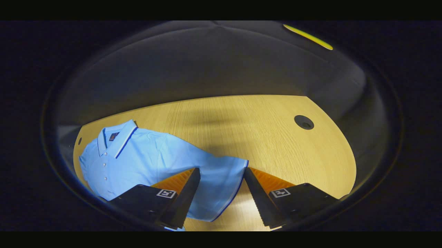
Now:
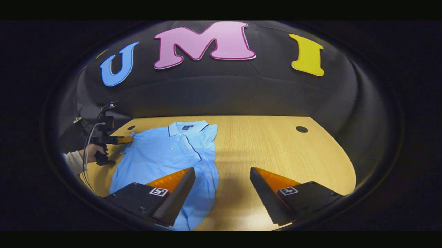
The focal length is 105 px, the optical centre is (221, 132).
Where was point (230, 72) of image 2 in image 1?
out of view
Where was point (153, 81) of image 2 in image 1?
out of view
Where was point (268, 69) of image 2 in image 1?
out of view
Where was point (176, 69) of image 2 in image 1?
out of view
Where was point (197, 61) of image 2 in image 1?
out of view
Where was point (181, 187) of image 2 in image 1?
on the gripper
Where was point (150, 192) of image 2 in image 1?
on the gripper
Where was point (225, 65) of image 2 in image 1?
out of view
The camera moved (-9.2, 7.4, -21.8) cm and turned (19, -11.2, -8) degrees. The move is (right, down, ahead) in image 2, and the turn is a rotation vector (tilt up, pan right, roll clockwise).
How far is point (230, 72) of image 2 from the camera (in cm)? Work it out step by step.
Match in image 1: out of view, so can't triangulate
Estimated depth ~ 33.0 cm
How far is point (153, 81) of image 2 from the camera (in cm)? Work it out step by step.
Match in image 1: out of view, so can't triangulate
Estimated depth ~ 34.7 cm
